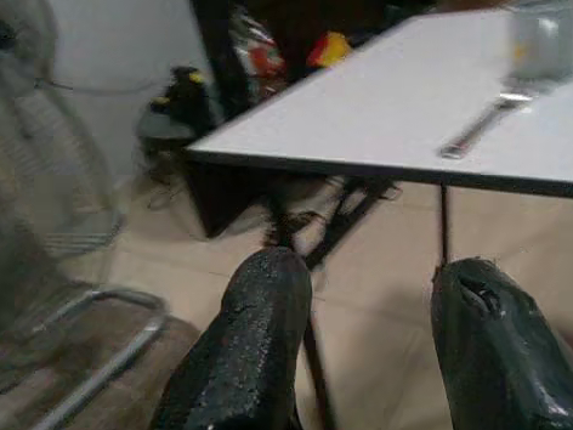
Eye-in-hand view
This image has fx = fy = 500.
1. which of the point at (x=480, y=184) and the point at (x=28, y=102) does the camera see from farther away
I'd go with the point at (x=28, y=102).
2. Which is nearer to the camera, would you say: the point at (x=436, y=143) or the point at (x=323, y=238)?
The point at (x=436, y=143) sits closer.
3. Distance, the point at (x=28, y=102) to the point at (x=323, y=238)? Report lengths in centimeters.
Best guess: 41.2 centimeters.
4. Depth order question: does the point at (x=51, y=358) come after the point at (x=262, y=351) going away from the camera?
yep
5. In this picture, how far from the camera is the point at (x=492, y=103)? Report lengths in centimeters.
Maybe 52.1 centimeters.
